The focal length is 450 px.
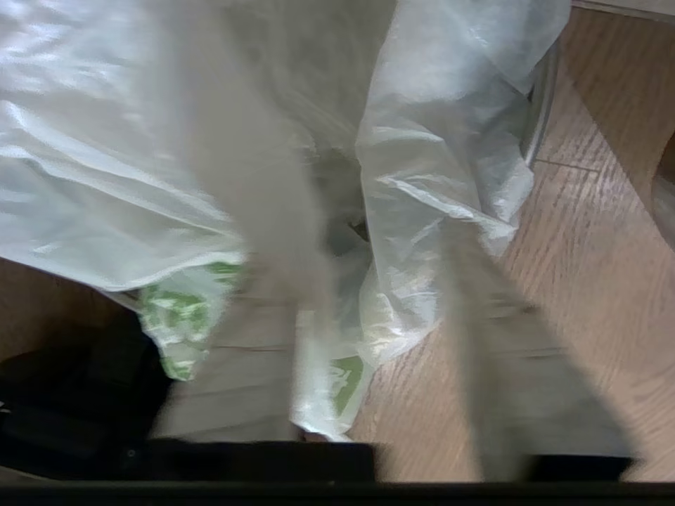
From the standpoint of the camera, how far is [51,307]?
645 mm

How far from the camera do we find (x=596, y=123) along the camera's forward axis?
1.313 feet

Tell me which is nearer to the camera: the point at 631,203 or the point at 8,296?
the point at 631,203

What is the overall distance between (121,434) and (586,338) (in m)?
0.51

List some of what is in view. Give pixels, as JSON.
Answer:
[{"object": "bag", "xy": [416, 211]}]

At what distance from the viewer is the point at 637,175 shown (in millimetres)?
416

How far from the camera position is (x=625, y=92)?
1.262ft

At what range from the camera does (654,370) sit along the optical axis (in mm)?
521

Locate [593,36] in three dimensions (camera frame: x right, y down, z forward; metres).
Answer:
(0.207, -0.175, 0.368)

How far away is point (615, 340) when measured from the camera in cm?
50.8

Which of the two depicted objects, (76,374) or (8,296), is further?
(8,296)

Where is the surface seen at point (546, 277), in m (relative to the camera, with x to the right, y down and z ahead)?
(0.222, 0.027, 0.484)

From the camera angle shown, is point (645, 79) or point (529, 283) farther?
point (529, 283)

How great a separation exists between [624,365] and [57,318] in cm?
75.4

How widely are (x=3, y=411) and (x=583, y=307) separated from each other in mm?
603

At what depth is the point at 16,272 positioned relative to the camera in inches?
24.52

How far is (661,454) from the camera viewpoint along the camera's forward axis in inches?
23.02

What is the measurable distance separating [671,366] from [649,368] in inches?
0.85
